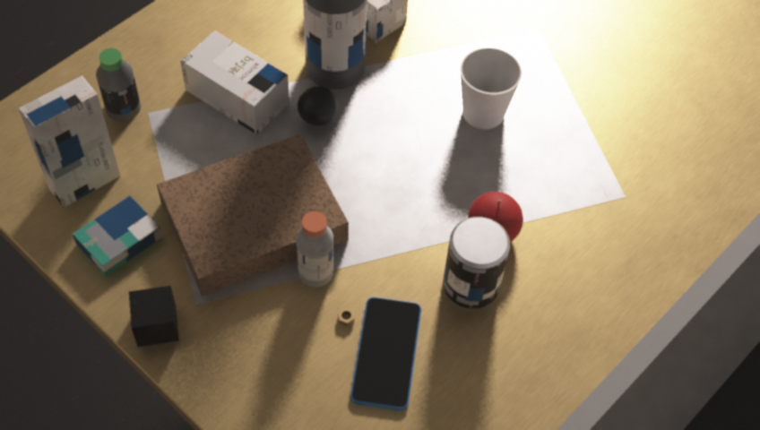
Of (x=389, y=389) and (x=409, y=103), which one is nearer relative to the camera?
(x=389, y=389)

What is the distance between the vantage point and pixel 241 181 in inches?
56.80

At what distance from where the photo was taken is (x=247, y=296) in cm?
139.9

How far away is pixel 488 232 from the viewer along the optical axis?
1.334 m

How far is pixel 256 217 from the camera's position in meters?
1.412

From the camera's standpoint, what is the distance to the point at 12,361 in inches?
86.86

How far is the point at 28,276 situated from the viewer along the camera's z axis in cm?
231.6

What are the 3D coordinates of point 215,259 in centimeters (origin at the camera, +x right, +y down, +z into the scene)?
(-20.7, 5.6, 137.5)

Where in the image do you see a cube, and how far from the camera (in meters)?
(153, 316), 1.321 meters

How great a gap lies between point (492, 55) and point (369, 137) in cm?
20.7

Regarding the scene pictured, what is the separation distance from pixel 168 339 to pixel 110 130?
35.1 cm

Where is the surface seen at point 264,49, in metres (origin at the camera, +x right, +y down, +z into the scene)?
(-0.172, -0.247, 1.632)

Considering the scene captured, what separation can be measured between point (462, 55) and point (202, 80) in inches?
15.38

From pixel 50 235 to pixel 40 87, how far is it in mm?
258

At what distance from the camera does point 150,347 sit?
135.5 cm

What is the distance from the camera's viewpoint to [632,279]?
4.698 ft

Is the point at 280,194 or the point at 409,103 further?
the point at 409,103
